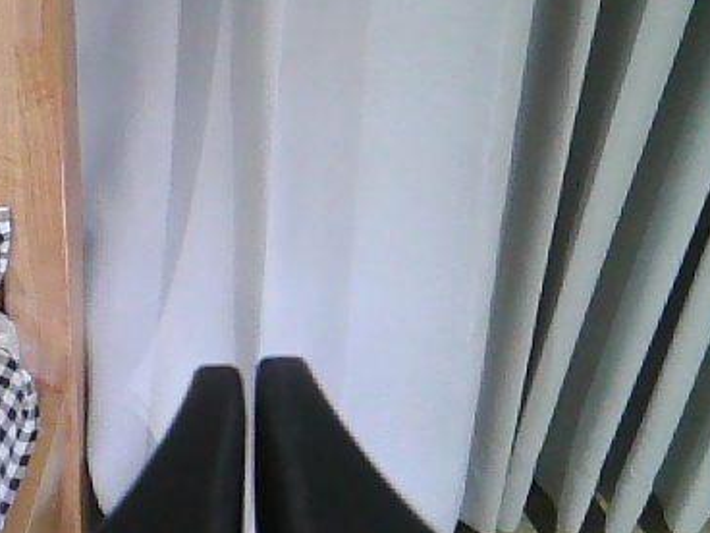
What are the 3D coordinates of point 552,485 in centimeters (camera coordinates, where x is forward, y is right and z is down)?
(133.4, 25.6, 28.6)

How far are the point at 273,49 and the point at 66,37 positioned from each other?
0.552 feet

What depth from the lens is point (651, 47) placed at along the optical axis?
956mm

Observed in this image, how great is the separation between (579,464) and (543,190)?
41.8 centimetres

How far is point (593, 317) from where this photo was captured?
3.885 feet

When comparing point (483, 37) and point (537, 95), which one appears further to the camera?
point (537, 95)

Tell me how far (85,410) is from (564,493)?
66.0 centimetres

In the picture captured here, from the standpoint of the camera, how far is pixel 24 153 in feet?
2.464

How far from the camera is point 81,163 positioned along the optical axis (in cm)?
86.5

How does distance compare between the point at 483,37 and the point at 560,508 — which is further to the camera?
the point at 560,508

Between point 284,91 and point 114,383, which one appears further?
point 114,383

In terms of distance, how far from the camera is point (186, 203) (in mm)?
908

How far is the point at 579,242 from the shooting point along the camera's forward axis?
1064 mm

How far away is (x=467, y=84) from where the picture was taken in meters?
0.860

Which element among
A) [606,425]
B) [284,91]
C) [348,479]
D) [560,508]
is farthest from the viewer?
[560,508]

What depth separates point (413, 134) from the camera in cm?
88.1

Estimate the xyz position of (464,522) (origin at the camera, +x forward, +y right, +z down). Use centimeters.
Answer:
(134.7, 14.2, 34.1)

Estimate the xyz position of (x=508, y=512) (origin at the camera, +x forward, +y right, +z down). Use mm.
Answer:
(1296, 193, 314)

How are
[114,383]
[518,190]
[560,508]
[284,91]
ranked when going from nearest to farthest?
[284,91] → [114,383] → [518,190] → [560,508]

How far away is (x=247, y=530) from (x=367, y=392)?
0.878 meters

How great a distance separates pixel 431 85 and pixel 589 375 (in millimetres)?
517

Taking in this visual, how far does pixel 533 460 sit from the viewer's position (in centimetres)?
124.9

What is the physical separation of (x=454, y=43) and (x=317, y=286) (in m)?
0.262
